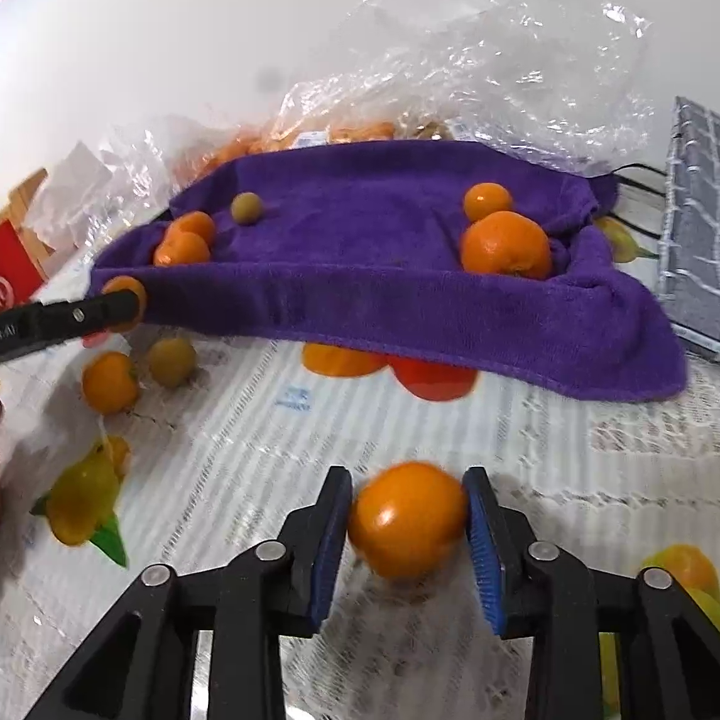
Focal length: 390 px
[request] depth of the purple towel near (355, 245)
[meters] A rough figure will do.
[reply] 0.23 m
